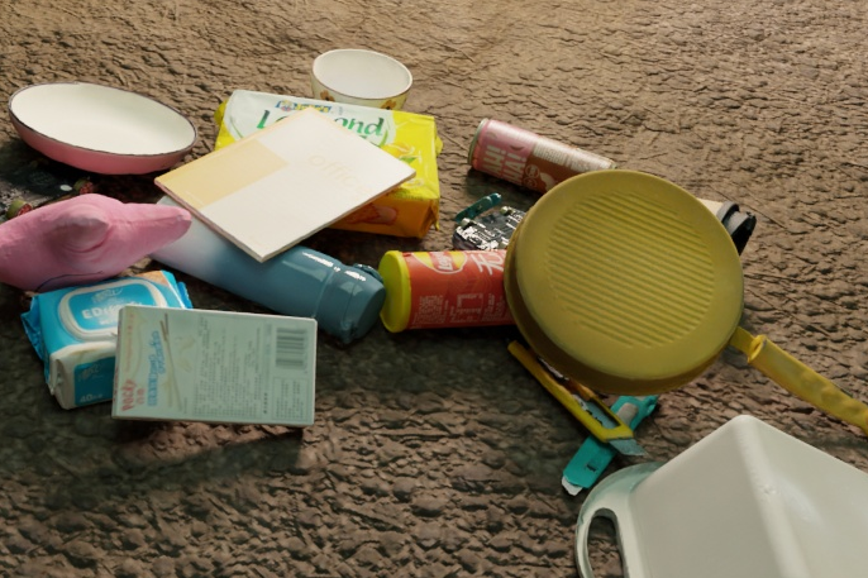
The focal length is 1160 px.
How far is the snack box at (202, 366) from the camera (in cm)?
89.8
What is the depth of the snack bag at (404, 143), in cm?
117.0
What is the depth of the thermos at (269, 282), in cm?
103.1
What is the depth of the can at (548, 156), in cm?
122.6
